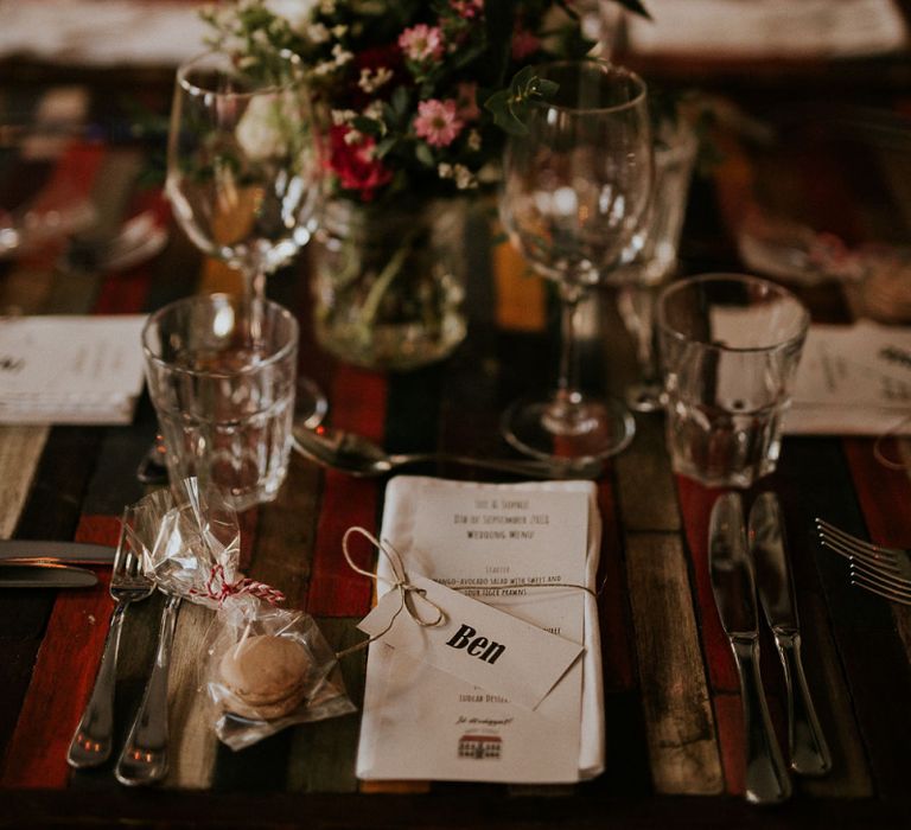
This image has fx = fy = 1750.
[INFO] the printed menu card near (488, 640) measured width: 109 millimetres.
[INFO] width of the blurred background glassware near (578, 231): 68 millimetres.
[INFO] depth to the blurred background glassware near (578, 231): 933 millimetres.
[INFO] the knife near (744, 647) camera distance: 805 millimetres.
